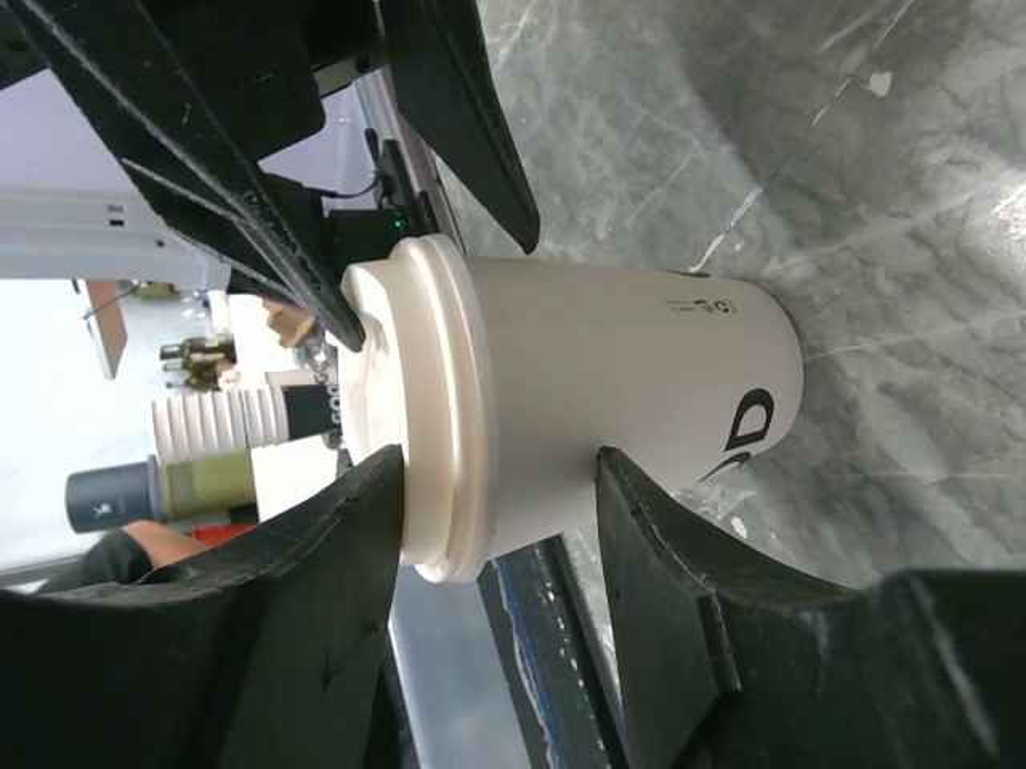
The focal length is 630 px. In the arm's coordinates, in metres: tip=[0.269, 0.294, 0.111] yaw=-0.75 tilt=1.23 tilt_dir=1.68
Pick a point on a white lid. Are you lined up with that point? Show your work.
White lid: pixel (414, 391)
Where the gripper would land if lowered vertically: (742, 422)
Offset right in the image ≈ 0.007 m (measured parallel to the ground, though from here the point appears left of the landing spot)
Offset up in the image ≈ 0.020 m
Image right, in the arm's axes = (cos(yaw), sin(yaw)) = (cos(-0.75), sin(-0.75)) = (0.732, -0.682)
Image up, in the arm's axes = (-sin(yaw), cos(yaw)) = (0.682, 0.732)
Move = offset right × image right + offset up × image up = 0.007 × (0.732, -0.682) + 0.020 × (0.682, 0.732) = (0.019, 0.010) m
Goal = tip + move = (0.269, 0.294) + (0.019, 0.010) = (0.288, 0.304) m
Distance to move = √(0.019² + 0.010²) = 0.021 m
Lined up (within 0.02 m)? 0.021 ≥ 0.02, so no
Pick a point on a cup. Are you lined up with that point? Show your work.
Cup: pixel (504, 369)
Where the gripper would land if lowered vertically: (742, 422)
Offset right in the image ≈ 0.011 m (measured parallel to the ground, though from here the point appears left of the landing spot)
Offset up in the image ≈ 0.024 m
Image right, in the arm's axes = (cos(yaw), sin(yaw)) = (cos(-0.75), sin(-0.75)) = (0.732, -0.682)
Image up, in the arm's axes = (-sin(yaw), cos(yaw)) = (0.682, 0.732)
Move = offset right × image right + offset up × image up = 0.011 × (0.732, -0.682) + 0.024 × (0.682, 0.732) = (0.024, 0.010) m
Goal = tip + move = (0.269, 0.294) + (0.024, 0.010) = (0.293, 0.304) m
Distance to move = √(0.024² + 0.010²) = 0.026 m
Lined up (within 0.02 m)? 0.026 ≥ 0.02, so no
